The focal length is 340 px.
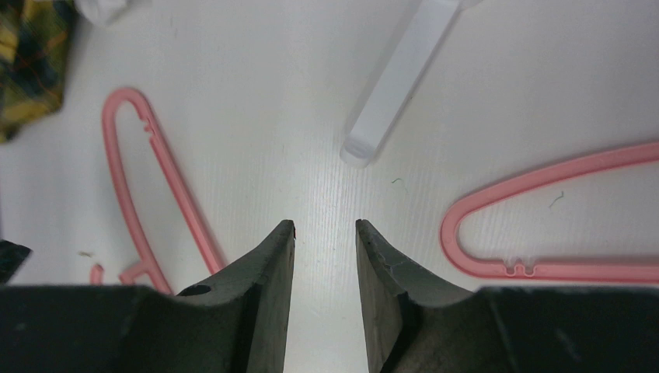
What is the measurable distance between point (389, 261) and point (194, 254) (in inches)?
14.62

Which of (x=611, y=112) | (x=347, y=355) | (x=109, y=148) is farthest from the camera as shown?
(x=109, y=148)

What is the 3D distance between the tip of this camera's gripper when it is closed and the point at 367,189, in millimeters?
190

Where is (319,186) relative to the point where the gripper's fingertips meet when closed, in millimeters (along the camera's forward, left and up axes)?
(201, 7, 18)

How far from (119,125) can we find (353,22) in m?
0.32

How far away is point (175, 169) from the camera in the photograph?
1.324ft

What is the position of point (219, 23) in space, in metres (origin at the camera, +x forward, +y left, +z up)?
(0.361, 0.117, 0.178)

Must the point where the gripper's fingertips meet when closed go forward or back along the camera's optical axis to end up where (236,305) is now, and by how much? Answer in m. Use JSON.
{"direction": "back", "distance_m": 0.091}

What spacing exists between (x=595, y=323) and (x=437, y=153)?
291mm

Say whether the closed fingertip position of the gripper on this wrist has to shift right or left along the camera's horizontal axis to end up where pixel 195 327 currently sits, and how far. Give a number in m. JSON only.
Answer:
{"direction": "left", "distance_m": 0.017}

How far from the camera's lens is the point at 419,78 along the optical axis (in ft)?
1.00

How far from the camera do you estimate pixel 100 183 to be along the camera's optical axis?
446mm

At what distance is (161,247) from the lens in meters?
0.43

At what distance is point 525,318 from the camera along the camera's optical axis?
0.107 feet

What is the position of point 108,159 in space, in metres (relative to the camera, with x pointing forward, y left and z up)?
(0.436, 0.287, 0.037)

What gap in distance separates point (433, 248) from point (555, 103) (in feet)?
0.53

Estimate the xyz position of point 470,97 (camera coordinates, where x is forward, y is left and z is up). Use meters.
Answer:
(0.295, -0.126, 0.080)

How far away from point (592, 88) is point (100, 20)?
0.52m

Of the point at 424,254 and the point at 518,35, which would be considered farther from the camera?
the point at 424,254

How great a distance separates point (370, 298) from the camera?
10.4 cm

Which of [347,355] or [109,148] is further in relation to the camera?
[109,148]

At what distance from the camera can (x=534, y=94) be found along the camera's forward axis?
0.28 meters

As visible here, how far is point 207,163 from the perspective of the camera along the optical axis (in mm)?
389

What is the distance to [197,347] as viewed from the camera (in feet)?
0.16

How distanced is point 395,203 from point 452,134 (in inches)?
3.27

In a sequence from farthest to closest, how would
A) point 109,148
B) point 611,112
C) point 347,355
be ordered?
point 109,148 > point 347,355 > point 611,112

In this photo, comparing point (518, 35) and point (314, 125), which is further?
point (314, 125)
